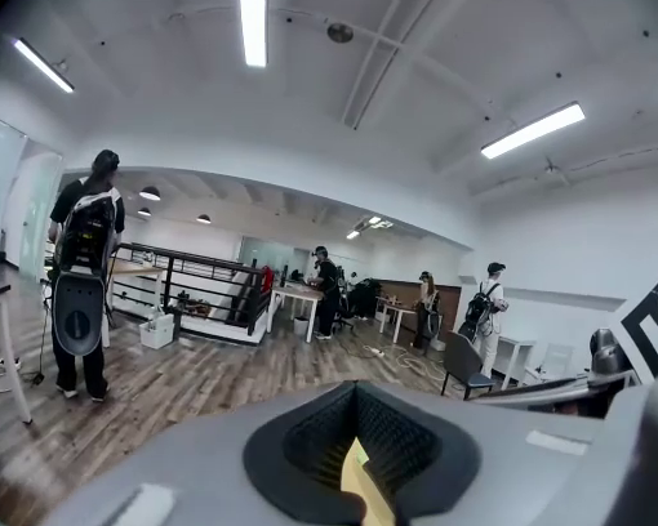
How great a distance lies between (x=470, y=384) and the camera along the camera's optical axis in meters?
1.200

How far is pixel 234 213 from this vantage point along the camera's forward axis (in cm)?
590.3

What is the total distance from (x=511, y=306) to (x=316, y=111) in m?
4.563

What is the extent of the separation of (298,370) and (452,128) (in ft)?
12.790

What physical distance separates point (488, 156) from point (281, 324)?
4.356 meters

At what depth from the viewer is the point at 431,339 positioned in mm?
3759

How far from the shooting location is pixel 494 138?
2.048 meters

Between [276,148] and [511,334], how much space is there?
471.8 centimetres

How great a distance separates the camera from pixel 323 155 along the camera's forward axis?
281.6 centimetres

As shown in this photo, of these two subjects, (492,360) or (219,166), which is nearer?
(492,360)

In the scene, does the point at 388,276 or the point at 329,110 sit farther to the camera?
the point at 388,276

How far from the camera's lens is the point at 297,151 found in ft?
9.030

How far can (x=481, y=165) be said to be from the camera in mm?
2601

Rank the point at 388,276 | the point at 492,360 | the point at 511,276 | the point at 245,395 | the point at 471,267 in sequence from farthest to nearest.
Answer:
1. the point at 388,276
2. the point at 471,267
3. the point at 511,276
4. the point at 492,360
5. the point at 245,395

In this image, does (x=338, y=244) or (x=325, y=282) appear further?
(x=338, y=244)

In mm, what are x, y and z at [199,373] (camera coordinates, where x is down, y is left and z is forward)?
(982, 1248, 1512)

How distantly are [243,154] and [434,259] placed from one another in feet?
16.039

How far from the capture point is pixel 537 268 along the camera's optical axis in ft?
6.713

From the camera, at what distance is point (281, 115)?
2719 millimetres

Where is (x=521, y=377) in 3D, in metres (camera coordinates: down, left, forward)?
(1.692, -2.922, 1.801)

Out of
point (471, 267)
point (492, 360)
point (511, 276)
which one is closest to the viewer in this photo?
point (492, 360)

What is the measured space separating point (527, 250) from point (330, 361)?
3592mm

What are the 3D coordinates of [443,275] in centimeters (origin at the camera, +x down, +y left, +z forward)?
(26.4, -291.3, 447.0)
